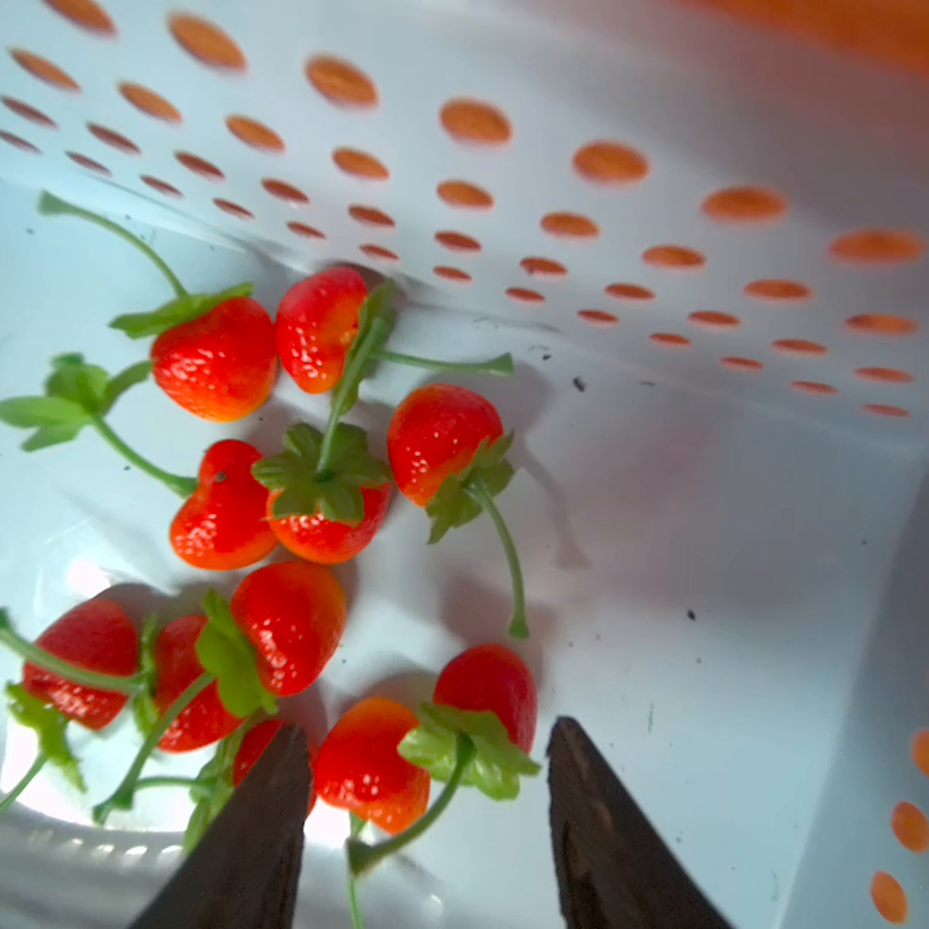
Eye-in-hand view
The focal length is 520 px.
How wide do my fingers need to spread to hold the small red green-capped strawberry at x=366, y=782, in cm? Use a full sentence. -> A gripper closing on the small red green-capped strawberry at x=366, y=782 needs an opening of about 2.5 centimeters.
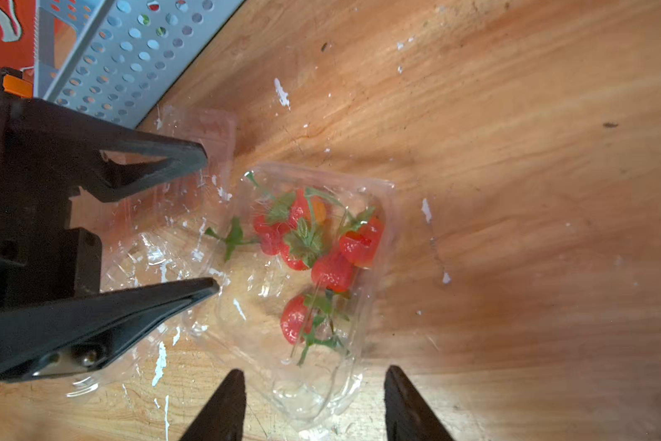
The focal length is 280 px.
How wide do my fingers need to spread to hold the strawberry at x=332, y=269, in cm? Use a full sentence. -> A gripper closing on the strawberry at x=332, y=269 needs an opening of about 2.3 centimeters.
